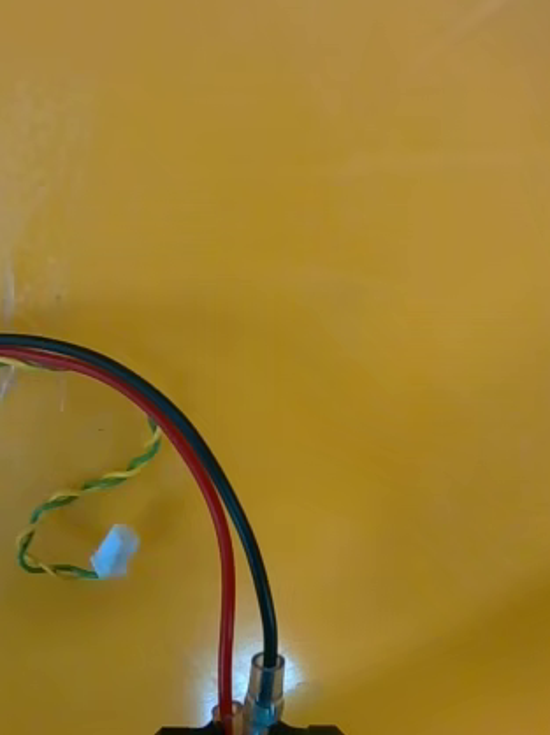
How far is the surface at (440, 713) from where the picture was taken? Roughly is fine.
14 centimeters

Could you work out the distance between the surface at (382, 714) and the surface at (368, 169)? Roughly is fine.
11 centimeters

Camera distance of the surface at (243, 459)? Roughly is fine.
12 centimeters

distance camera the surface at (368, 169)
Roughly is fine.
11 centimeters

